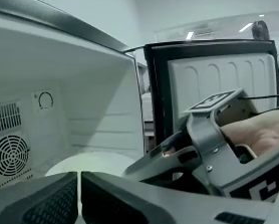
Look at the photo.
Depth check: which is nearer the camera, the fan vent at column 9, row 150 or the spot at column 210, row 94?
the fan vent at column 9, row 150
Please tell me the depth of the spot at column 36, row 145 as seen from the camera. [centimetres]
about 26.9 centimetres
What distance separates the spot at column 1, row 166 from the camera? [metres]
about 0.183 metres
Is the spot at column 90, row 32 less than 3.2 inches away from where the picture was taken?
no
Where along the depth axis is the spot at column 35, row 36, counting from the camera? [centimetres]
about 7.2 centimetres
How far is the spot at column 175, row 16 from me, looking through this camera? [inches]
about 104.4 inches
